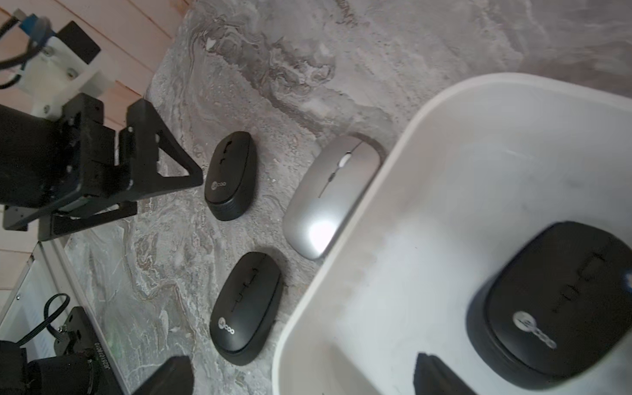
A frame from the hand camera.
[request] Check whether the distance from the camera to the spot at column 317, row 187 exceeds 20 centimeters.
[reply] yep
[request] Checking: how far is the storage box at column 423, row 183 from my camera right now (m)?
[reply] It's 0.237 meters away.
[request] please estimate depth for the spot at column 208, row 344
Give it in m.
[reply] Roughly 0.297 meters from the viewpoint.
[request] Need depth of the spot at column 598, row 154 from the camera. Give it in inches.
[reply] 6.8 inches or so.
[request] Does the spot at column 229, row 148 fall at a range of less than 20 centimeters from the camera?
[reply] nope
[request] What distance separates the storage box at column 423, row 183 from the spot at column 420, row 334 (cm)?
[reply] It's about 10.8 centimeters.
